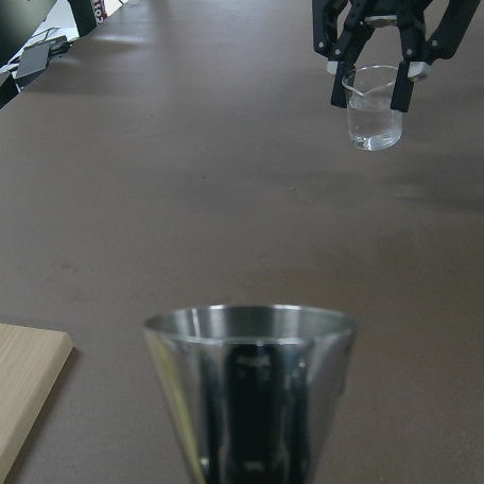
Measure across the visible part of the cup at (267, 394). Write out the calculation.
Physical span ~ 4.0 cm
Edge pixels: (165, 394), (340, 394)
Apparent span = 340 - 165 = 175 px
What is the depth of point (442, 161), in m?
0.49
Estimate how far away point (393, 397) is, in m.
0.31
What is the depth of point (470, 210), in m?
0.43
